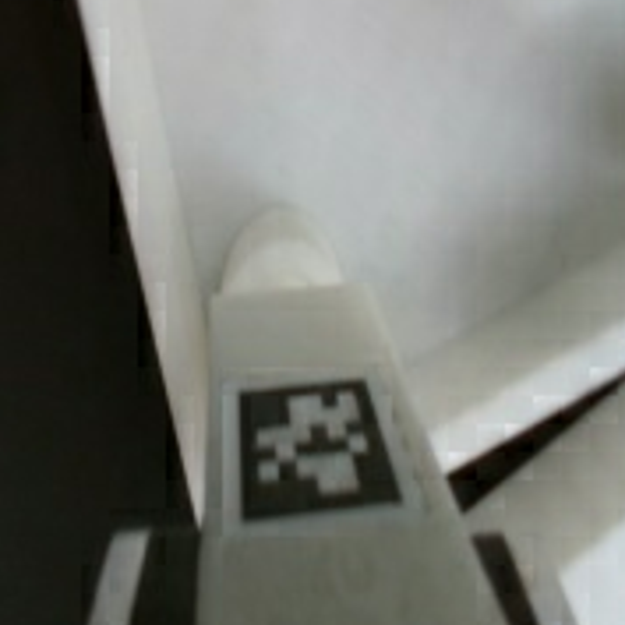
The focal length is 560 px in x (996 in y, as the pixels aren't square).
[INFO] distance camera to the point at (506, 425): 12.9 cm
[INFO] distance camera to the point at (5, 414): 14.5 cm
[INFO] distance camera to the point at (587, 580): 13.5 cm
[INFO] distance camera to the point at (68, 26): 13.3 cm
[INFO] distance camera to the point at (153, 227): 11.4 cm
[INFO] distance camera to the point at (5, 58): 13.3 cm
